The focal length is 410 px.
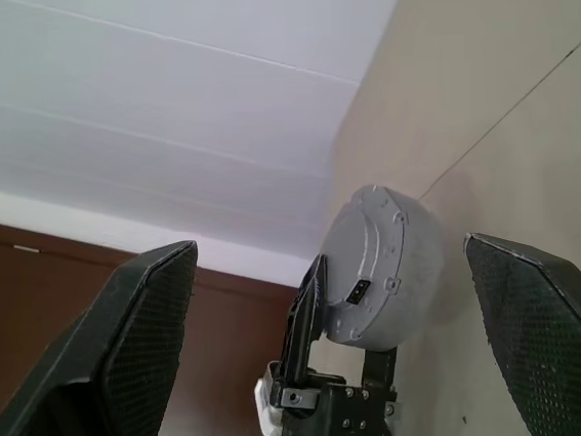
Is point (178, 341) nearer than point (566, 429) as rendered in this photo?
No

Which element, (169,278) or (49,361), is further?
(169,278)

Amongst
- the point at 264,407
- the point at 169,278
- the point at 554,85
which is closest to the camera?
the point at 169,278

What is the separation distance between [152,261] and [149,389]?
23mm

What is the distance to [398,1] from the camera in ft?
1.87

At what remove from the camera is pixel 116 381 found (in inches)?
2.38

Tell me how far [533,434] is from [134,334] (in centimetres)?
7.3

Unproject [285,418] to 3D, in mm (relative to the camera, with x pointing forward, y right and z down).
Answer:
(241, -3, 120)

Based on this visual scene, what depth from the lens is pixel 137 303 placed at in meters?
0.07

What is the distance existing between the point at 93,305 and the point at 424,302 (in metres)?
0.17

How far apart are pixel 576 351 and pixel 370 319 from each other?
138 millimetres

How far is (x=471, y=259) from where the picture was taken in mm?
98

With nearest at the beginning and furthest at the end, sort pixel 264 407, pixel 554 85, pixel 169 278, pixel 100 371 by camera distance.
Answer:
pixel 100 371
pixel 169 278
pixel 554 85
pixel 264 407

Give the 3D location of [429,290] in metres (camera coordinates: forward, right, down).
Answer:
(0.196, 0.068, 0.036)

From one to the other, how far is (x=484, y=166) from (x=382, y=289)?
0.352 ft

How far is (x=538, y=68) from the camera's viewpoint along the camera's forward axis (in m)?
0.20

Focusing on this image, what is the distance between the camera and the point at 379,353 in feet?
0.76

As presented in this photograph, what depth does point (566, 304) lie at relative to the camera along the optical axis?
0.07m

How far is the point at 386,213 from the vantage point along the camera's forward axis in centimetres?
20.7

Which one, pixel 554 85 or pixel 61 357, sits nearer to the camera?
pixel 61 357

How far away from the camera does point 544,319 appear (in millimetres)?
69

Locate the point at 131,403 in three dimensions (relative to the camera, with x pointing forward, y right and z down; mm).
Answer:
(65, -26, 30)
